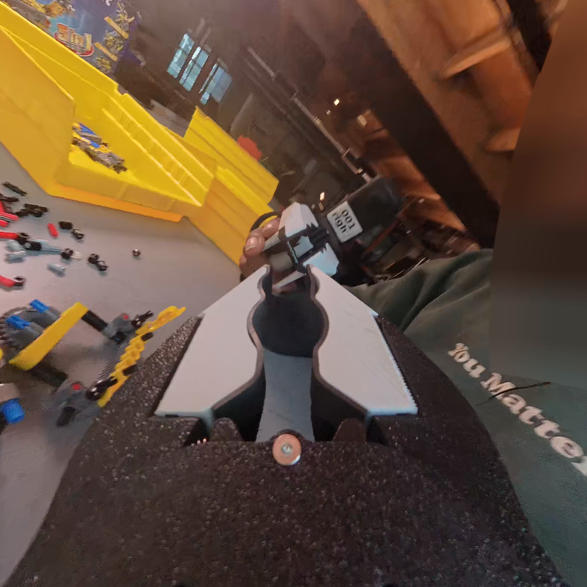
The distance from the camera to pixel 96,365 comes out to seventeen centimetres.
The distance from the camera to pixel 350,83 comes out to three hundred fifty-three centimetres.
The distance from the camera to pixel 371,269 comes out to four hundred twenty-nine centimetres.
The distance from the camera to pixel 422,101 comes out to three hundred forty centimetres.
